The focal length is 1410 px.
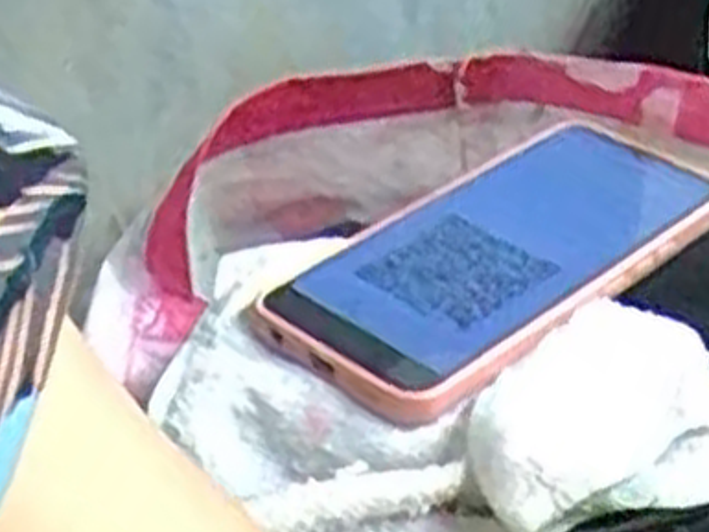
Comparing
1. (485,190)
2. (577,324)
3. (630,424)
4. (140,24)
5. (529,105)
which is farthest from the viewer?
(140,24)

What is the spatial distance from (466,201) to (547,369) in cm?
9.2

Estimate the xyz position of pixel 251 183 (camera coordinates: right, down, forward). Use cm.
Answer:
(-4.4, -3.6, 61.7)

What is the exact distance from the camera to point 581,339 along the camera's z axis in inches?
17.21

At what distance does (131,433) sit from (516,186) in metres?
0.251

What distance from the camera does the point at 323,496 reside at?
0.389 m

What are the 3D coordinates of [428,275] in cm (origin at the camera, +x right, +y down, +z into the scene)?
(2.4, 0.3, 46.1)

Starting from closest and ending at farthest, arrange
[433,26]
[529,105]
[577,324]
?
[577,324], [529,105], [433,26]

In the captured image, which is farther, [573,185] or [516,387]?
[573,185]

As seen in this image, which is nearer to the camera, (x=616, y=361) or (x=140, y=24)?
(x=616, y=361)

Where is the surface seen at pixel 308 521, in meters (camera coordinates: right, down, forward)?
(-0.012, 0.070, 0.389)

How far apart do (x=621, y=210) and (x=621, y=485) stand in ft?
0.489

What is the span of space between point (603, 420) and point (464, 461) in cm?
4.1

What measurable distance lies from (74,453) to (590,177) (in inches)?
11.39

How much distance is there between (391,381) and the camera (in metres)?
0.418

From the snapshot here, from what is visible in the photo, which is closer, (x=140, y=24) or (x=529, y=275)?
(x=529, y=275)

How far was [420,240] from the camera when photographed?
477 millimetres

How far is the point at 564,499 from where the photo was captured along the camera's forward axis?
36.7 centimetres

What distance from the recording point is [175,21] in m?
0.691

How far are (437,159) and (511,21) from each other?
351mm

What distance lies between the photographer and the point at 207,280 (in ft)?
2.016

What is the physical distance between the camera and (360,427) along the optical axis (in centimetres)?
41.8

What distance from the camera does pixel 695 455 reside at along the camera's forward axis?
389 millimetres
